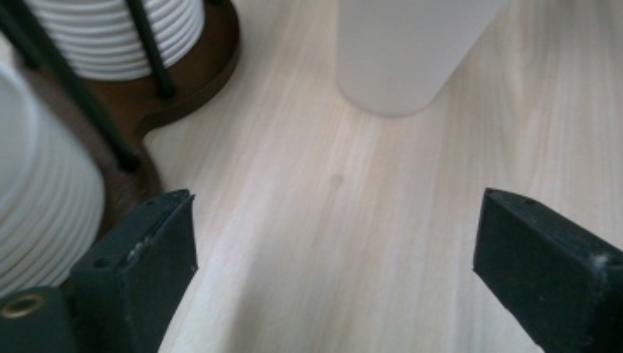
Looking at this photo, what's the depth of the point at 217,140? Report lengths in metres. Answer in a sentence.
Looking through the camera, the point at 217,140 is about 0.17 m away.

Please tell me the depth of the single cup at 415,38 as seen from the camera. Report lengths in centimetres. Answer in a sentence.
Along the camera's viewing axis, the single cup at 415,38 is 14 cm out.

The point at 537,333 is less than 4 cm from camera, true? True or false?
False

